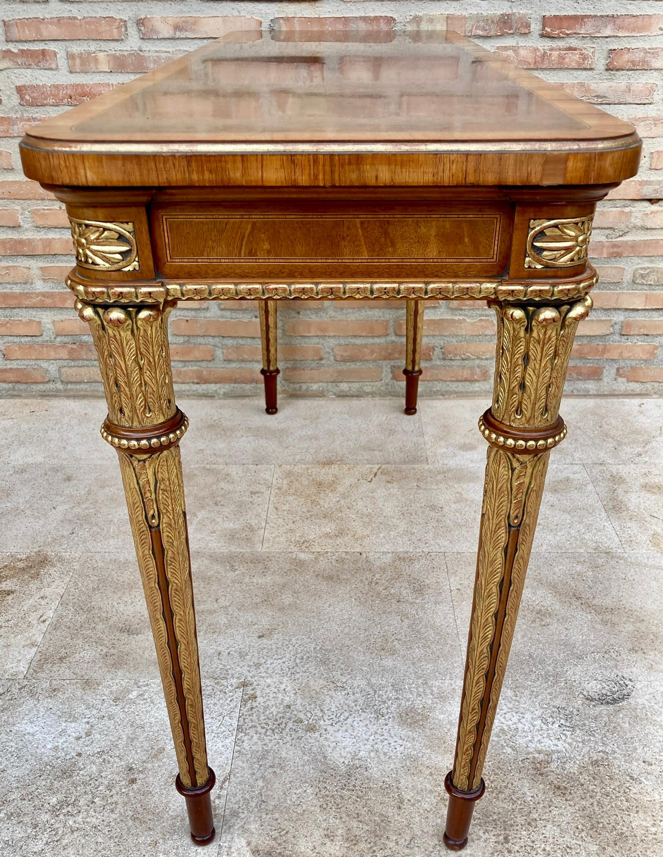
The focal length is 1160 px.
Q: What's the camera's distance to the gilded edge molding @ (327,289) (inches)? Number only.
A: 33.8
